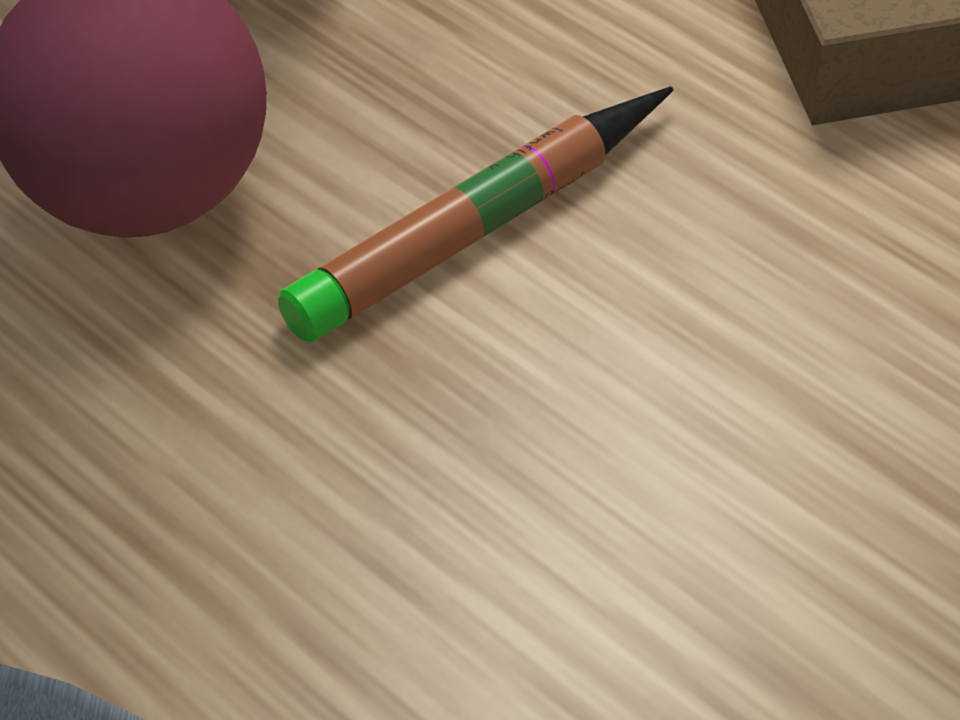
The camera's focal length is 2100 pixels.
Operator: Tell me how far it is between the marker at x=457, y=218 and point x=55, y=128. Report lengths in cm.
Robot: 8.2 cm.
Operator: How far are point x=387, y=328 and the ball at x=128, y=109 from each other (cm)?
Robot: 6.8 cm.
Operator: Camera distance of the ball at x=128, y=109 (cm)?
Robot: 39.9 cm.
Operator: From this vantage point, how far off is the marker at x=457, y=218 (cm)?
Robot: 42.6 cm.
